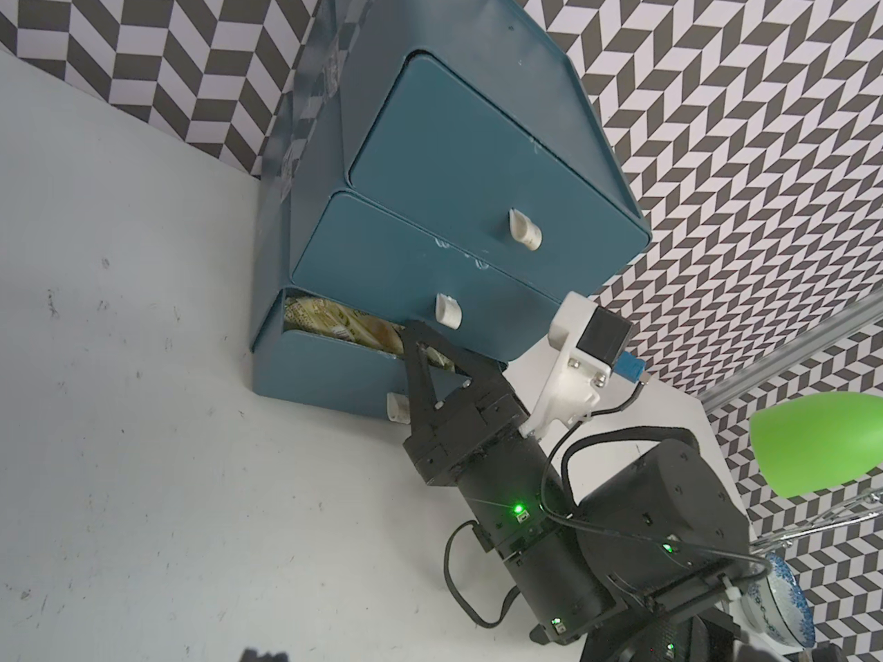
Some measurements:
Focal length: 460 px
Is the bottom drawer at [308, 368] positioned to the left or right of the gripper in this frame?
left
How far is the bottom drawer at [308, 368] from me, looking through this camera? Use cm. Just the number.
32
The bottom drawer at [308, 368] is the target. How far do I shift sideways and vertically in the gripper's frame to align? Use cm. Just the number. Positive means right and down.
(-12, 4)
